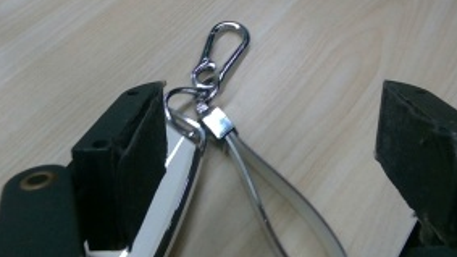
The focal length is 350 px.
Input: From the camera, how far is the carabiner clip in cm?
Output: 17.5 cm.
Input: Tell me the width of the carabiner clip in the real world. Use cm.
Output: 1.7 cm.
